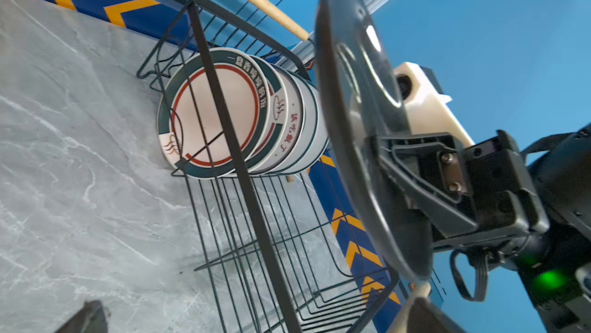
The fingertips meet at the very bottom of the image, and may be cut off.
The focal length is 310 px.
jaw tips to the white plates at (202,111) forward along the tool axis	36.0 cm
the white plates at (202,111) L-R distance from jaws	7.8 cm left
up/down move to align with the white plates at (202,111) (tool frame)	7.6 cm down
